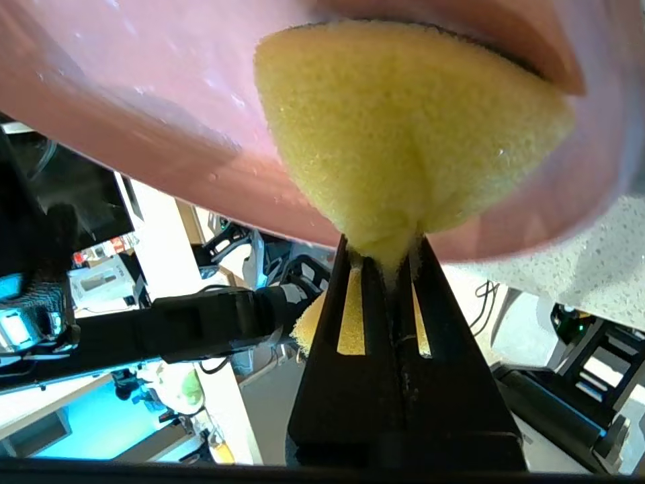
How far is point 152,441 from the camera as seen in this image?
3.36 metres

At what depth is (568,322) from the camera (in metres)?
1.04

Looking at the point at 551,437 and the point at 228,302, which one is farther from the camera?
the point at 228,302

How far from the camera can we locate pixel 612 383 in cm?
83.0

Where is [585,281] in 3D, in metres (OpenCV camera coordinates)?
(0.193, 0.029, 0.309)

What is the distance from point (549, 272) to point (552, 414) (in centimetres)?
24.7

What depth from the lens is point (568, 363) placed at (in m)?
0.86

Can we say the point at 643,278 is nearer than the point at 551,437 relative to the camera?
Yes

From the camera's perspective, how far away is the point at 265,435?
5.715 feet

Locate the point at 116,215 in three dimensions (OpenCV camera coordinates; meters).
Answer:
(-0.635, -0.082, 1.365)

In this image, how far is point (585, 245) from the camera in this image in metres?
0.30

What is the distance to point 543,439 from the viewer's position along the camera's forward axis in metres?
0.45

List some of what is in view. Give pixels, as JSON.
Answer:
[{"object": "sponge", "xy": [406, 133]}, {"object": "plate", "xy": [109, 101]}]

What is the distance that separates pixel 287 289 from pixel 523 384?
1.107 ft

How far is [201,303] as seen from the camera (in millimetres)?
532

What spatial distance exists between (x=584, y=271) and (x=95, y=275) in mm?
1999

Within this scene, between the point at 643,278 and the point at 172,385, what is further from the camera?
the point at 172,385
